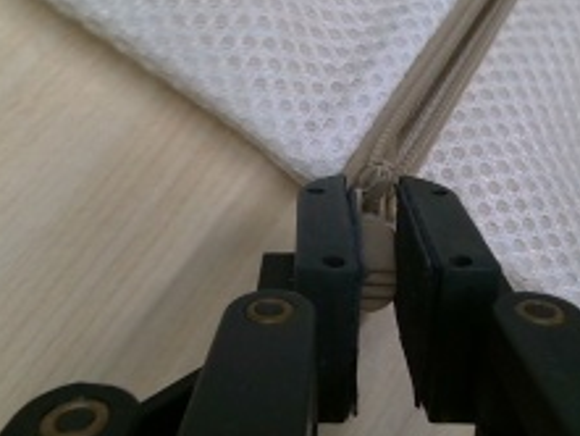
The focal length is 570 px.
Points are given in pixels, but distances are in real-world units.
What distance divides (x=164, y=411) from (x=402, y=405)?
63 mm

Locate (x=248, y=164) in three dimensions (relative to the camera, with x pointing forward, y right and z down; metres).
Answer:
(0.122, -0.009, -0.011)

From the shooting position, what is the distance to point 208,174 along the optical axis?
0.120 m

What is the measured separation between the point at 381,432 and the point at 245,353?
0.060 meters

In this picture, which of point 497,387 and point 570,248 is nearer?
point 497,387

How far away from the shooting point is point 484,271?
7.5cm

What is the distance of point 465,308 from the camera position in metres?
0.077

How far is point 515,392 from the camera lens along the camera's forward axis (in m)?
0.065

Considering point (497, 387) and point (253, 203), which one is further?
point (253, 203)

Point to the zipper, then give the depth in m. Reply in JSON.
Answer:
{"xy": [447, 80], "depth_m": 0.134}

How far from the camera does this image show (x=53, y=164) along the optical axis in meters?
0.115

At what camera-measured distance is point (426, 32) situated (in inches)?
5.36

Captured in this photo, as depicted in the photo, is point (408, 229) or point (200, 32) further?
point (200, 32)

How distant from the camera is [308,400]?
0.195 feet

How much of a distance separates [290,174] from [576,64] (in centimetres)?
8.3

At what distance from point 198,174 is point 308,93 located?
0.102 feet

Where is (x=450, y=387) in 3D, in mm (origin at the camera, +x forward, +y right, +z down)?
(80, 23, 24)

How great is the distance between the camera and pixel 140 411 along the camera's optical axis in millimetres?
64
